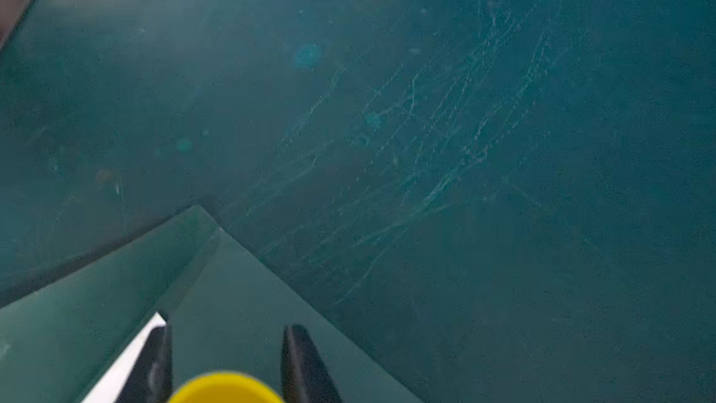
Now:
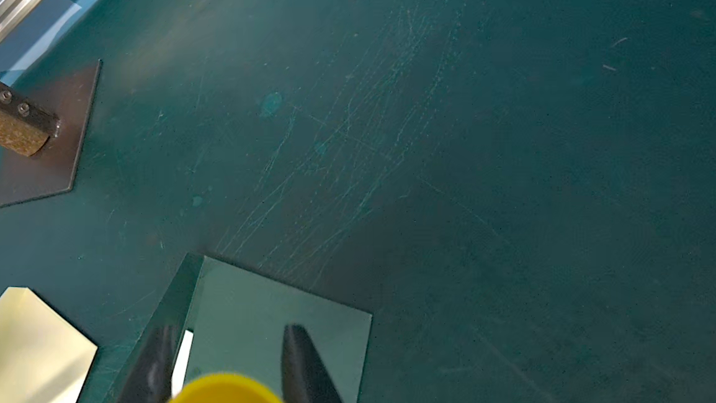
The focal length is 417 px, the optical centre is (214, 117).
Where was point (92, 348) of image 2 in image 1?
out of view
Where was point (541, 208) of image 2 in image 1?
[673, 250]
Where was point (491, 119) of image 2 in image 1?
[597, 137]
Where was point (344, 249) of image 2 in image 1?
[406, 250]
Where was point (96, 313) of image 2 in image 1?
out of view
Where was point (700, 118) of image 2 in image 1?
out of view
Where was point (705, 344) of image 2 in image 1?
out of view
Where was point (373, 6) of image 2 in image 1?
out of view
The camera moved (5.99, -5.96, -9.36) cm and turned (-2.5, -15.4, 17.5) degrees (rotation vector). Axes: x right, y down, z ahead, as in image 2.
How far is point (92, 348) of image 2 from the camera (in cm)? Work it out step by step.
In image 1: out of view, so can't triangulate
Depth by eye: about 30.8 cm
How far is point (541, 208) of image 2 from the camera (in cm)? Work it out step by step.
In image 1: (673, 250)
Lens distortion: small
With the camera's turn undone = (673, 250) rotated by (2.5, 15.4, -17.5) degrees = (1063, 55)
Parallax in x = 1063 - 541 = 522 px
Pixels from centre = 1063 - 214 = 849 px
Depth = (focal length * move right - pixels from centre * move ahead) / parallax = (417 * 5.99 - 849 * (-9.36)) / 522 = (2497.83 - (-7946.64)) / 522 = 10444.47 / 522 = 20.0 cm
